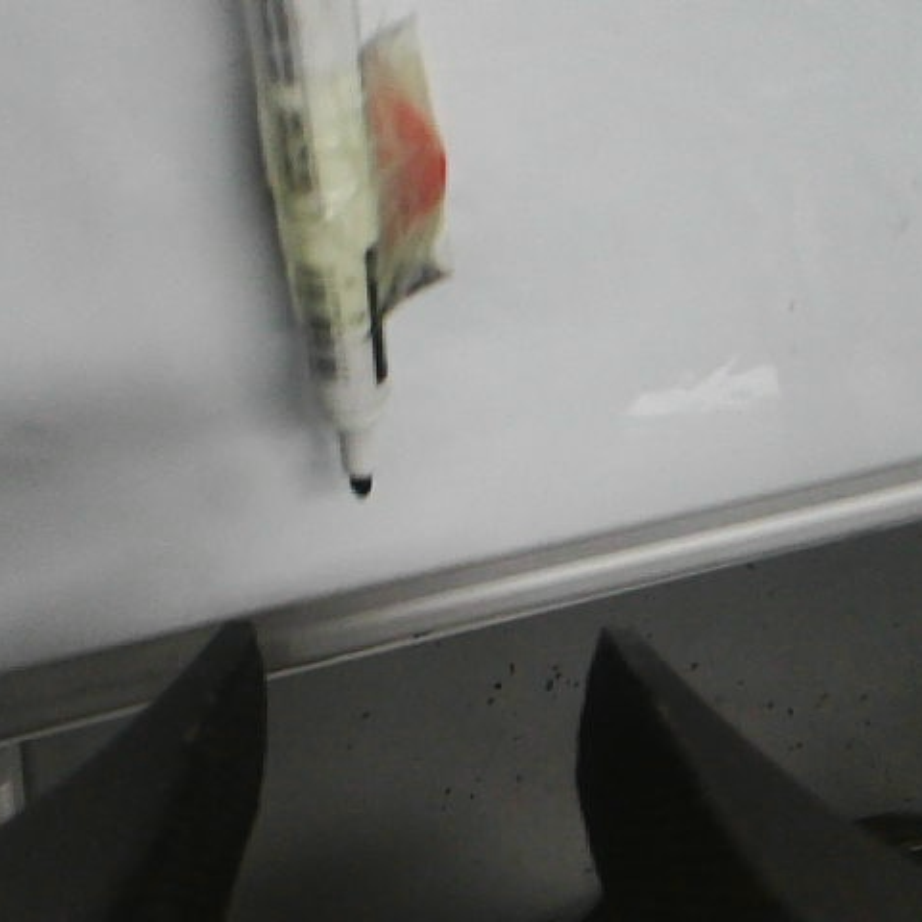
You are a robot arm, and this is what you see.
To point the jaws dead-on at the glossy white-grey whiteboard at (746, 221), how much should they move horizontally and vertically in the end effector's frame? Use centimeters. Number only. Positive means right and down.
[+6.3, -4.4]

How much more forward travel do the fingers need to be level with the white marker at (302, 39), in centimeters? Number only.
3.6

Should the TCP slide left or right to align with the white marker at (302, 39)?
left

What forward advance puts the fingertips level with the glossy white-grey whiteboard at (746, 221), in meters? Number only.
0.087

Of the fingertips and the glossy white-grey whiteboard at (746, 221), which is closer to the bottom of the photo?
the fingertips

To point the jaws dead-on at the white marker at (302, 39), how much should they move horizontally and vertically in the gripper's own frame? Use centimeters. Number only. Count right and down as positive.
[-1.5, -7.5]

